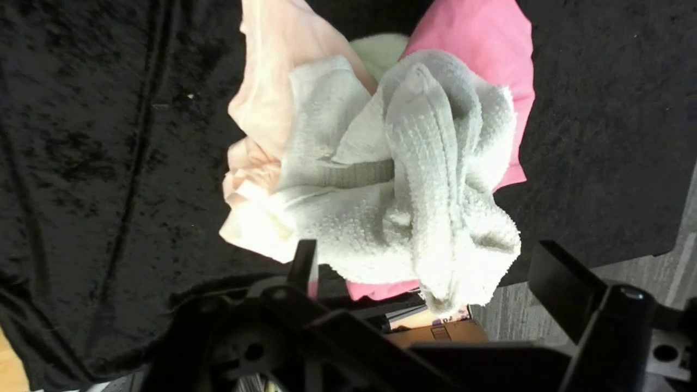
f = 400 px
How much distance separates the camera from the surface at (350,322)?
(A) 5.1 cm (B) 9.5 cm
B
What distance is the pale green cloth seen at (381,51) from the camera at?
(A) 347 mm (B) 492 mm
A
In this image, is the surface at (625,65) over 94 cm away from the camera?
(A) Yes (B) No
B
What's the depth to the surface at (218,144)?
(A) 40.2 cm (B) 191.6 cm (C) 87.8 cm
A
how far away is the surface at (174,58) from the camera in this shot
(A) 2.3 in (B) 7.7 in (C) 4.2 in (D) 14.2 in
D
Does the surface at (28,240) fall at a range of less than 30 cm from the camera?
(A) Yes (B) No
B
